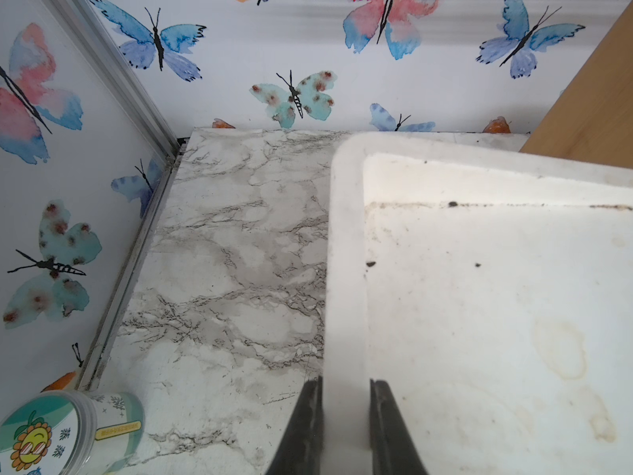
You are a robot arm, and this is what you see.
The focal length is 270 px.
Q1. Determine if the small labelled tub at (58,436) is positioned left of the end effector. Answer in JSON.
A1. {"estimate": true}

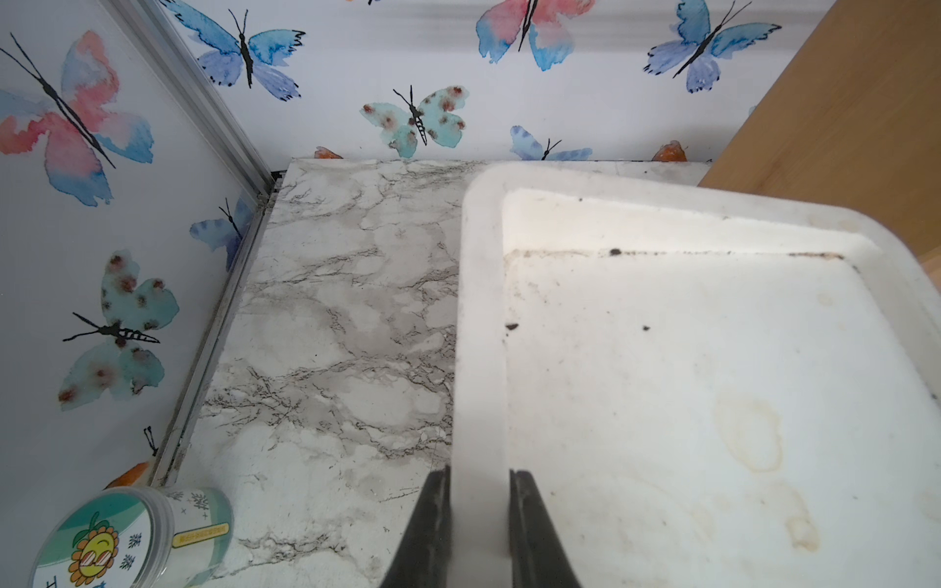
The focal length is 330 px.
Q2. Determine if the small jar at (127,539) is positioned left of the end effector. Answer in JSON.
A2. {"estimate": true}

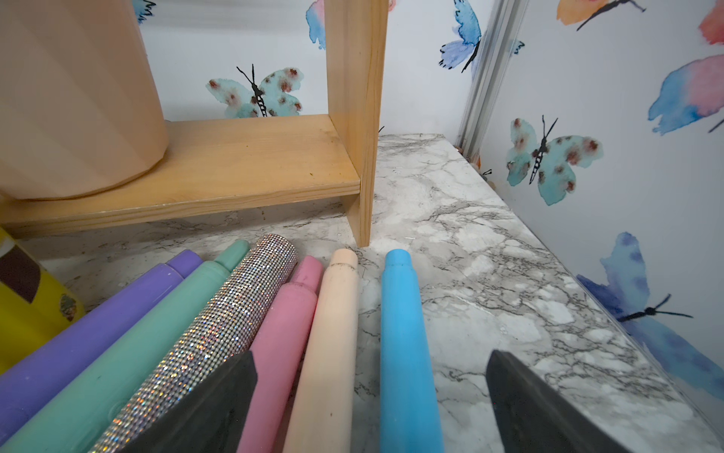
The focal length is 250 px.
Q3. Determine if the blue microphone at (404,332) is positioned left of the end effector. Answer in JSON.
A3. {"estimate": false}

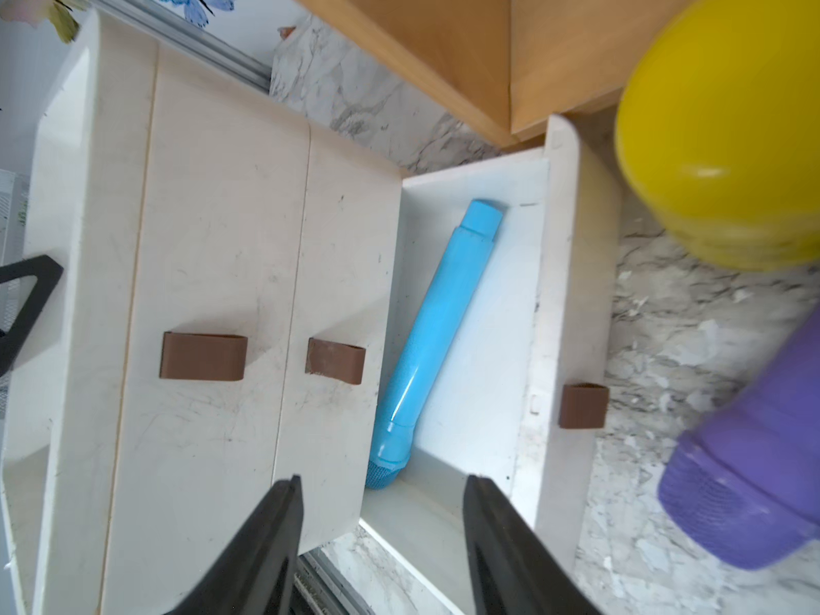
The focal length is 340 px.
Q4. Determine if the blue microphone is positioned left of the end effector. Answer in JSON.
A4. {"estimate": false}

